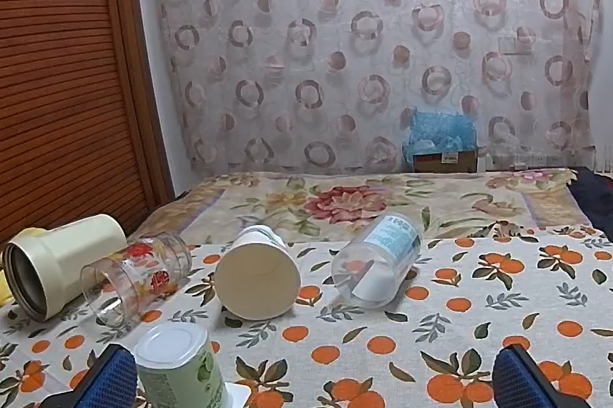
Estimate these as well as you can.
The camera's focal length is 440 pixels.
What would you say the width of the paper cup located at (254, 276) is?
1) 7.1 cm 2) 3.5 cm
1
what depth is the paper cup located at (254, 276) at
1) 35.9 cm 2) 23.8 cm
1
